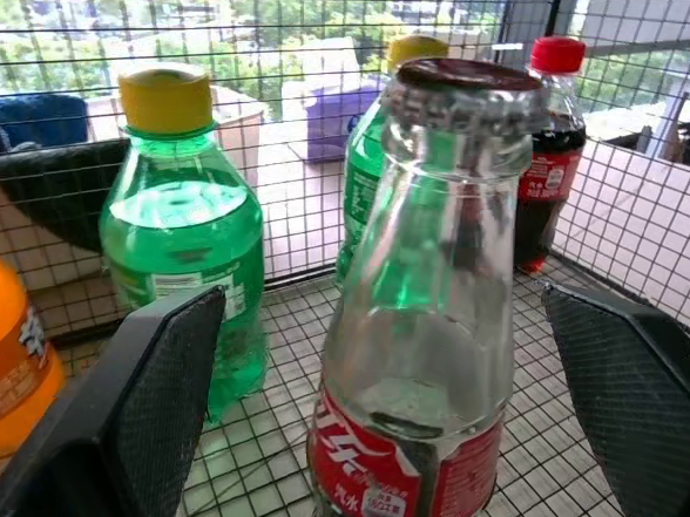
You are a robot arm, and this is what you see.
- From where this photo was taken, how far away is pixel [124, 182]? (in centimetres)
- I'd say 17.3 cm.
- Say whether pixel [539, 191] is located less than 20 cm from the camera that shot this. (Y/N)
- N
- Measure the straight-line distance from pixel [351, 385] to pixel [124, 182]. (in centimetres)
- Estimated: 12.0 cm.
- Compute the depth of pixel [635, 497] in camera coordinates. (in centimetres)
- Looks like 7.1 cm.
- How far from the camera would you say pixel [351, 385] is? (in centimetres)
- It's roughly 11.0 cm from the lens.
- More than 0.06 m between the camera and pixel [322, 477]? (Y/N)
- Y
